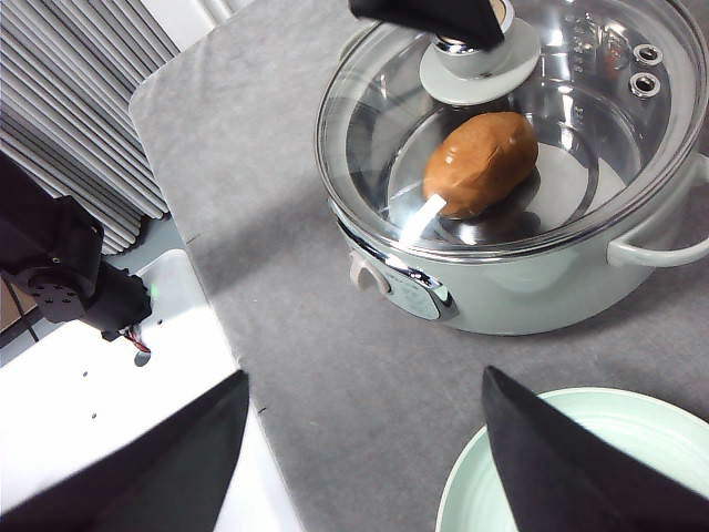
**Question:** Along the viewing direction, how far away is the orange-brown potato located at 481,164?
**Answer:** Estimated at 34.3 centimeters.

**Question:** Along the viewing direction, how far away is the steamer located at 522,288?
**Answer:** Estimated at 29.5 centimeters.

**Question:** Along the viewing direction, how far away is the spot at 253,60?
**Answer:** Estimated at 66.6 centimeters.

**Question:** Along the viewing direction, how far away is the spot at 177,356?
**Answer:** Estimated at 48.3 centimeters.

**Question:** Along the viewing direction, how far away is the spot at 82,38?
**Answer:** Estimated at 124.6 centimeters.

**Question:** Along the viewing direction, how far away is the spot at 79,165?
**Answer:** Estimated at 144.0 centimeters.

